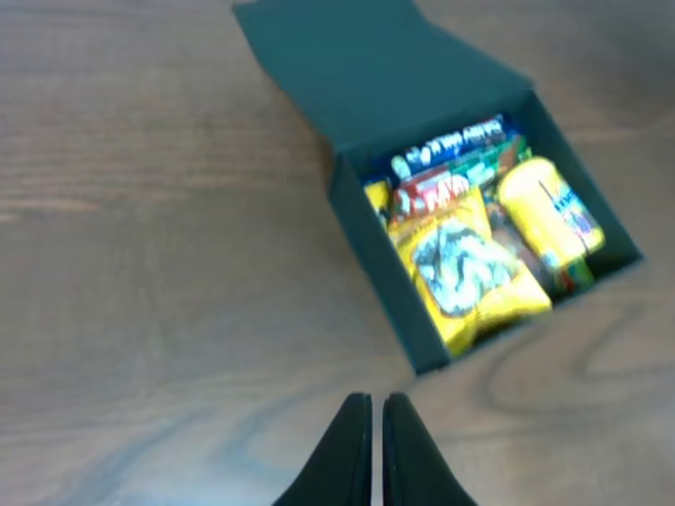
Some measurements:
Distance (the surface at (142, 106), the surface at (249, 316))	22.2 cm.
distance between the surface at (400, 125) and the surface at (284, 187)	11.7 cm.
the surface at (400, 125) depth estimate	39.5 cm.
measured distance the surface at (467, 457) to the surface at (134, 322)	28.6 cm.
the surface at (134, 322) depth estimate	37.0 cm.
